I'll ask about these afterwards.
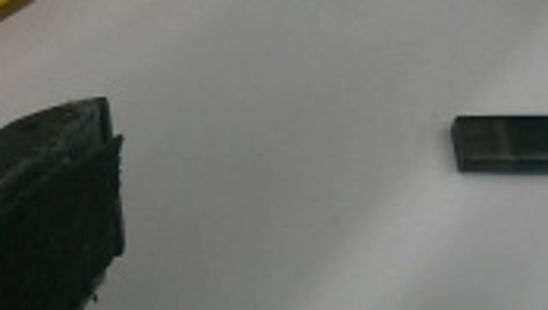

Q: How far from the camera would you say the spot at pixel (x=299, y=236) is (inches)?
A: 7.1 inches
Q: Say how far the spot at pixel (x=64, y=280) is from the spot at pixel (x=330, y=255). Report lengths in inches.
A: 4.2 inches
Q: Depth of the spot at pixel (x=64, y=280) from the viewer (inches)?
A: 3.2 inches
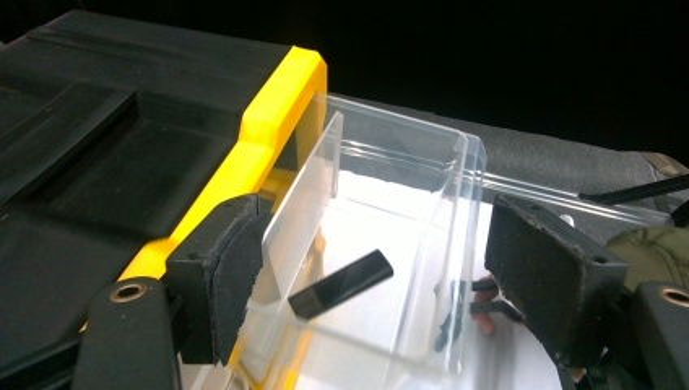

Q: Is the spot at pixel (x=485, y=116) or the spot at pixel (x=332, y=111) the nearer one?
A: The spot at pixel (x=332, y=111)
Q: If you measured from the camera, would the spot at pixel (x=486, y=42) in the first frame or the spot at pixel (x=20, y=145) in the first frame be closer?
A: The spot at pixel (x=20, y=145) in the first frame
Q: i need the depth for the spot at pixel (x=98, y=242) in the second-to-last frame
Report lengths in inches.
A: 3.4 inches
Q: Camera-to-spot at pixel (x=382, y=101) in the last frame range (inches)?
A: 60.1 inches
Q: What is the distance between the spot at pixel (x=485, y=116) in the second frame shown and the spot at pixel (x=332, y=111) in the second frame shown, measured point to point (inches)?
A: 56.6 inches
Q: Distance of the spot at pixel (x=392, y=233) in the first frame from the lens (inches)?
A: 7.2 inches
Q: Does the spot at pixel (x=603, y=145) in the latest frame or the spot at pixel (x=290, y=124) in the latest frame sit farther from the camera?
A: The spot at pixel (x=603, y=145) in the latest frame
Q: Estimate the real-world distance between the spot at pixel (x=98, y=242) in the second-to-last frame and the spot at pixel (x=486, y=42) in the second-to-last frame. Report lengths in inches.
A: 6.6 inches
